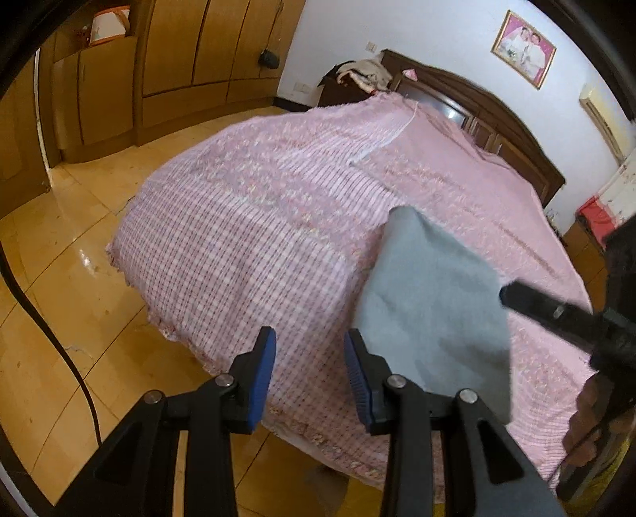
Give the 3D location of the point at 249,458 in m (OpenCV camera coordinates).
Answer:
(-0.147, 0.480, 0.475)

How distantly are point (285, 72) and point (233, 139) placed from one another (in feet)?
8.772

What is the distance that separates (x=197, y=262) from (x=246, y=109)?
93.01 inches

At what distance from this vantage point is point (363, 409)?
0.072 metres

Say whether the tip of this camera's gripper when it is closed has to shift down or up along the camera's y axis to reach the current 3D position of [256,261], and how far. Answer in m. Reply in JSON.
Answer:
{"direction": "up", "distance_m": 0.044}

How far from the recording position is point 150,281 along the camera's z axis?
0.239m

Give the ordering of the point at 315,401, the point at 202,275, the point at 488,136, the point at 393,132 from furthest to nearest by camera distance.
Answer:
1. the point at 488,136
2. the point at 393,132
3. the point at 202,275
4. the point at 315,401

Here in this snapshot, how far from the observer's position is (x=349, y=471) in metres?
0.172

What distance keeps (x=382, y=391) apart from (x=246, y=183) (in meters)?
0.251

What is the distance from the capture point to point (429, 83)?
1.472 metres

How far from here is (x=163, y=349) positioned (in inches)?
22.25

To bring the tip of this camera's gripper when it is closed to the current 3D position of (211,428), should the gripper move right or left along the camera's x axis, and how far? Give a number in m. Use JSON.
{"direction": "left", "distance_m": 0.027}

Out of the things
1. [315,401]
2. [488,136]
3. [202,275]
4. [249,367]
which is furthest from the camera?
[488,136]

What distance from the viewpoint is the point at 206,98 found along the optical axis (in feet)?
4.655

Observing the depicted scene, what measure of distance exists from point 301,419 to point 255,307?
11.6 cm

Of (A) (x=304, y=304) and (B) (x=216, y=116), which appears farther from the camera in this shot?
(B) (x=216, y=116)

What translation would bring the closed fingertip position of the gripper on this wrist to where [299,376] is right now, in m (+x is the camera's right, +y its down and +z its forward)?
(-0.007, 0.061, 0.077)

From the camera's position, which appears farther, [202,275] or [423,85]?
[423,85]

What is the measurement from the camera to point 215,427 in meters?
0.055

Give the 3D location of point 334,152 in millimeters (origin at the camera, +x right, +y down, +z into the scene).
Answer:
(44, -193, 365)

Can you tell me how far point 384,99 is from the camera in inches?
52.91

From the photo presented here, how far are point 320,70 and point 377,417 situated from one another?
278.1cm

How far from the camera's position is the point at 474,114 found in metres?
1.432

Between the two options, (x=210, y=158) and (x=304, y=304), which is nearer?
(x=304, y=304)

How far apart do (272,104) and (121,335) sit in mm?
2697

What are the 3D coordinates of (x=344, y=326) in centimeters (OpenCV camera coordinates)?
(3.4, 5.1, 21.5)

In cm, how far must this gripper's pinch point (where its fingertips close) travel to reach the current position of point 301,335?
9.1
